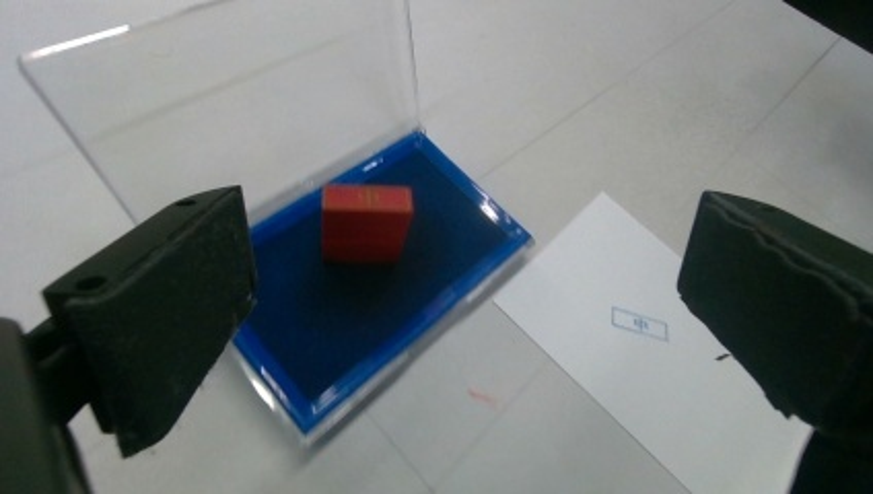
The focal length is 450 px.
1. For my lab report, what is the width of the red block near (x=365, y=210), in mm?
33 millimeters.
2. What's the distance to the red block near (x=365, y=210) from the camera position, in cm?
16.5 centimeters.
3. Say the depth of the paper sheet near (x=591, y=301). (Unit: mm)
224 millimeters.
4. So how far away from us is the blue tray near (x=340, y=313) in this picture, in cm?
18.1 centimeters.
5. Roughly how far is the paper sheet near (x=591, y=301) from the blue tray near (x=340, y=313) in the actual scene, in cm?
12.5 centimeters.
